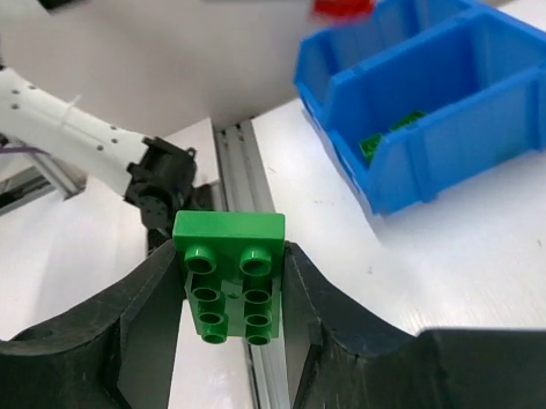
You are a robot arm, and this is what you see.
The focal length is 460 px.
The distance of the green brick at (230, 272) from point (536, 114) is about 45.9 centimeters.
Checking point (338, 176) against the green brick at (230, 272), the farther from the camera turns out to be point (338, 176).
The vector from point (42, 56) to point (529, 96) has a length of 70.0 centimeters.
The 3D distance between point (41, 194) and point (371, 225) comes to 70.5 centimeters.
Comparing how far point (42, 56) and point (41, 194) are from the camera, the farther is point (41, 194).
